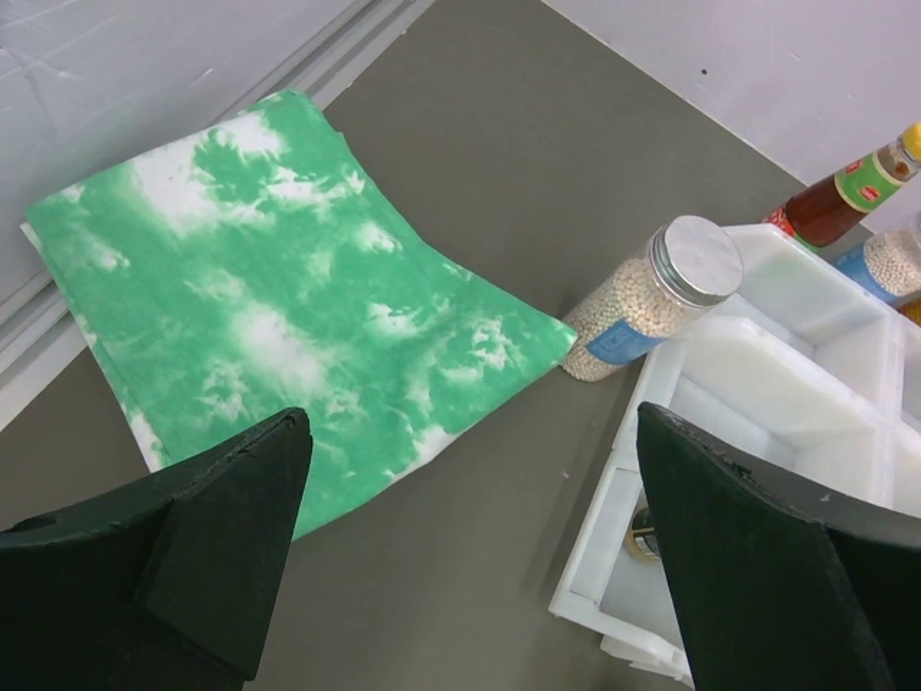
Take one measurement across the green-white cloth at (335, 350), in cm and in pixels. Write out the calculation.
True size ≈ 26.2 cm
Opposite edges: (218, 125), (401, 476)
Apparent size = √((401 - 218)² + (476 - 125)²) = 396 px
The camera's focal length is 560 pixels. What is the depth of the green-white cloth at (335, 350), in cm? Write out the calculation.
Depth = focal length × true size / apparent size = 560 × 26.2 / 396 = 37.1 cm
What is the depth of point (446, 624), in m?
0.348
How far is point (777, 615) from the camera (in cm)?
8.0
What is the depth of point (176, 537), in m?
0.083
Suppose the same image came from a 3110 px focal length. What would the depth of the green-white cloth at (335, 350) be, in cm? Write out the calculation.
Depth = focal length × true size / apparent size = 3110 × 26.2 / 396 = 205.8 cm
